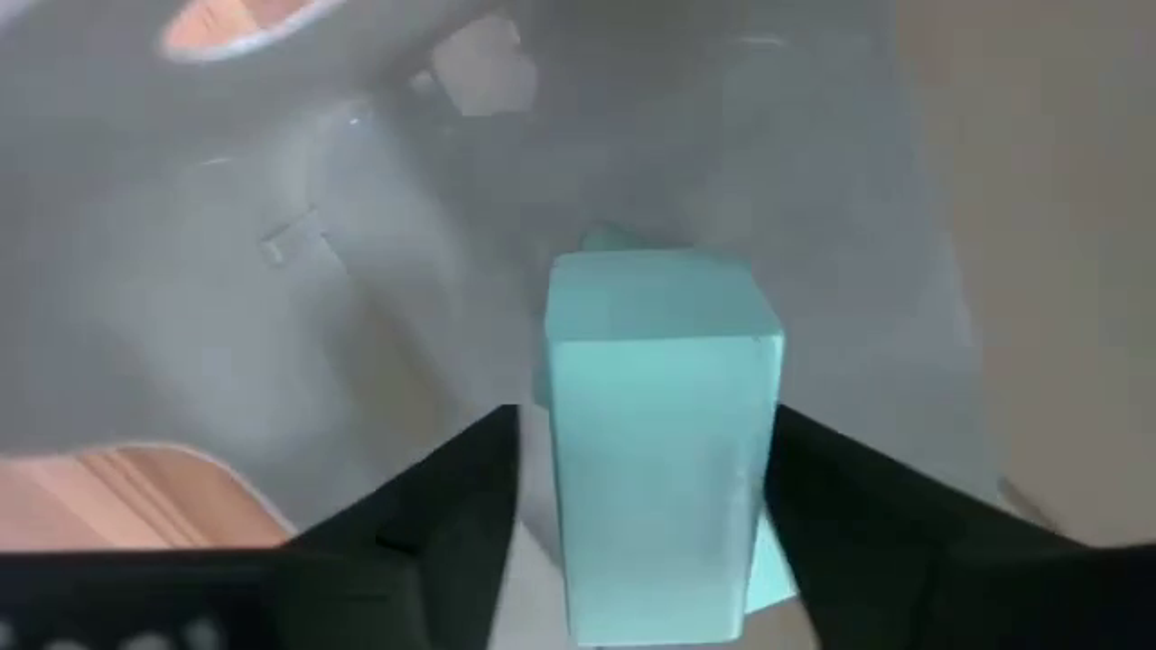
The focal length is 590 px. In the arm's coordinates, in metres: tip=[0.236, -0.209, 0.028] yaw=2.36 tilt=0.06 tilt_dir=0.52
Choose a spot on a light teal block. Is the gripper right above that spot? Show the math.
Light teal block: at (663, 331)
Where the gripper would land: (646, 425)
Error right in the image ~ -0.001 m
Error up in the image ~ 0.030 m
Image right, in the arm's axes = (cos(yaw), sin(yaw)) = (cos(2.36), sin(2.36)) = (-0.710, 0.704)
Image up, in the arm's axes = (-sin(yaw), cos(yaw)) = (-0.704, -0.710)
Move = error right * image right + error up * image up = -0.001 * (-0.710, 0.704) + 0.030 * (-0.704, -0.710) = (-0.020, -0.022) m
Target = tip + move = (0.236, -0.209) + (-0.020, -0.022) = (0.216, -0.231) m
Length of the move = sqrt((-0.020)**2 + (-0.022)**2) = 0.030 m
Lined up (within 0.02 m)? 0.030 >= 0.02, so no
